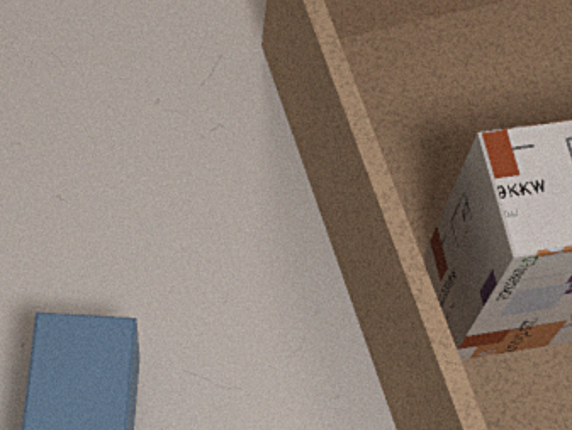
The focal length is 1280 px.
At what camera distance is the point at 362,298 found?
43.5 cm

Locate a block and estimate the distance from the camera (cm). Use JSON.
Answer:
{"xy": [80, 400], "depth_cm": 38.7}

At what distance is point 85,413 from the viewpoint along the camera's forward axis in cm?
38.5

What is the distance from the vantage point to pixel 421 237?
461mm

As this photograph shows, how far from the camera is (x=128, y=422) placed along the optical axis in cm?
38.8

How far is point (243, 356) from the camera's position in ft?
1.445

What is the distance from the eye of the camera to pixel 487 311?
0.399 metres

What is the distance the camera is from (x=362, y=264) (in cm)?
42.3

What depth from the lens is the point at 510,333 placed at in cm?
42.5
